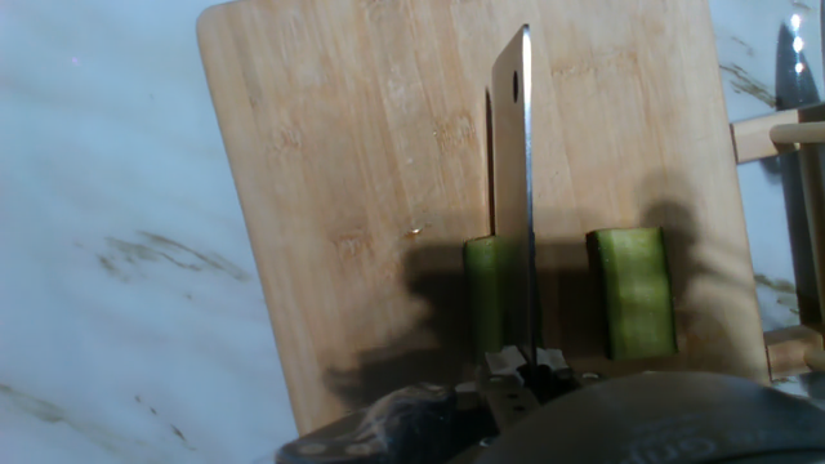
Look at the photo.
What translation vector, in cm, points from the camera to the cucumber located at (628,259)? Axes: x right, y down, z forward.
(9.3, 1.1, 26.3)
